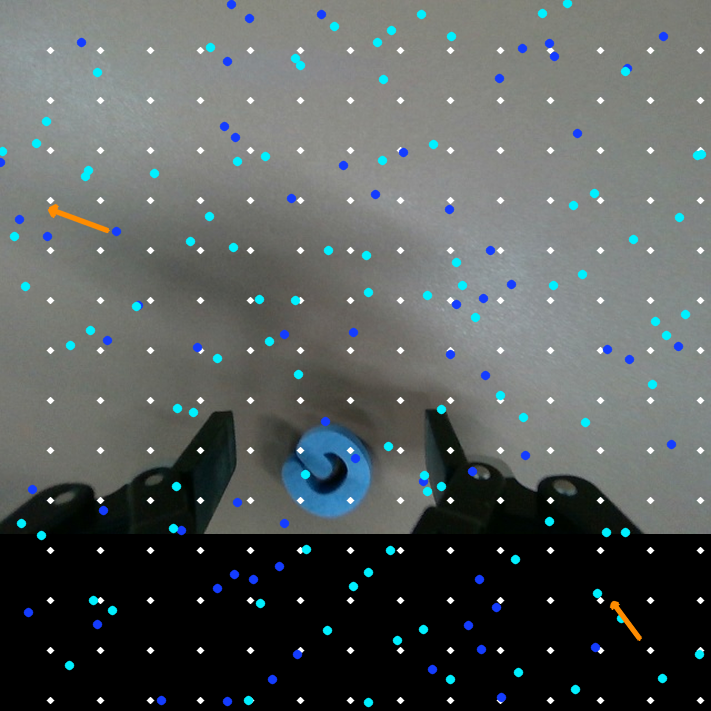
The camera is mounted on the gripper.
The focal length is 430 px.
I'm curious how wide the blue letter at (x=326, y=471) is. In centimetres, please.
3cm
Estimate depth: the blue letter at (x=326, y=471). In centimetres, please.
16cm
